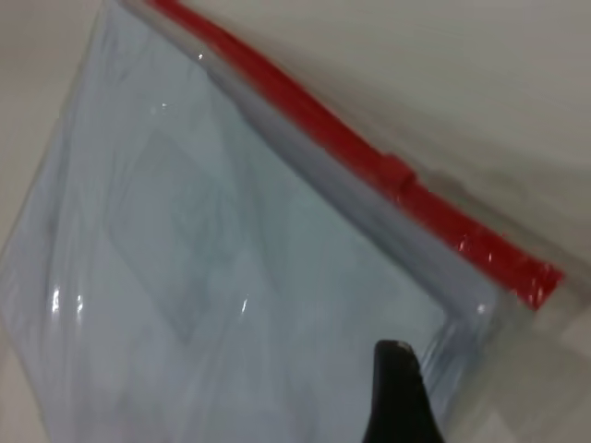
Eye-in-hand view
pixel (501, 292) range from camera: 15.9 centimetres
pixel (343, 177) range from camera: 20.0 centimetres
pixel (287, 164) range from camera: 21.7 centimetres
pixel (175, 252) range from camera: 26.2 centimetres
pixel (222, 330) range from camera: 23.5 centimetres
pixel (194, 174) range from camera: 25.7 centimetres
